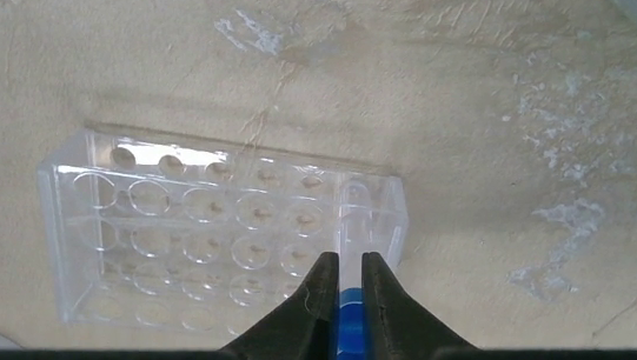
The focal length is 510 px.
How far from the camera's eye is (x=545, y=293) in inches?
9.62

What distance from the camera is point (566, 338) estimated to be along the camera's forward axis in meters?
0.258

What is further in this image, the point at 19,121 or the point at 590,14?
the point at 19,121

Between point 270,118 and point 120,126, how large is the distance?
60mm

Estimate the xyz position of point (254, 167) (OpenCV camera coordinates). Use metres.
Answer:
(-0.026, -0.005, 0.218)

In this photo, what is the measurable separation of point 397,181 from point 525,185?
2.22 inches

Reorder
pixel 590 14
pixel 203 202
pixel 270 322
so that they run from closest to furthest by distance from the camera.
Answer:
pixel 270 322 → pixel 590 14 → pixel 203 202

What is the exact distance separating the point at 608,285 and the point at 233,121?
195 millimetres

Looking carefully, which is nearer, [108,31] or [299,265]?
[108,31]

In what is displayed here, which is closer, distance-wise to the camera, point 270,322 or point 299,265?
point 270,322

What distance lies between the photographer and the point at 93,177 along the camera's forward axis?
8.80 inches

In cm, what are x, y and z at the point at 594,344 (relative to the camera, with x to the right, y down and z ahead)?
(14.9, 8.8, 25.9)

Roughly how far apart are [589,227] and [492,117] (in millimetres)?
75

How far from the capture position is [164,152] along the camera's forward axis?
21.6 cm

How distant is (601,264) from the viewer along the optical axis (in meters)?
0.235

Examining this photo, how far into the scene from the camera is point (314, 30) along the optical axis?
0.627ft

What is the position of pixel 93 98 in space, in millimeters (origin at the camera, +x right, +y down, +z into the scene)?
(-87, -32, 207)

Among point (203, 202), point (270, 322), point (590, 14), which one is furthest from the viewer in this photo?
point (203, 202)

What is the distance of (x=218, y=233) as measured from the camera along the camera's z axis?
0.234m

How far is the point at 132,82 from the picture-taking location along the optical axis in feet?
0.668

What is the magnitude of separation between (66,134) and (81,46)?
1.50 inches

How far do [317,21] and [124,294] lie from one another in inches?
6.32

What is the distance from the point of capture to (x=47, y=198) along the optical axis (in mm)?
229
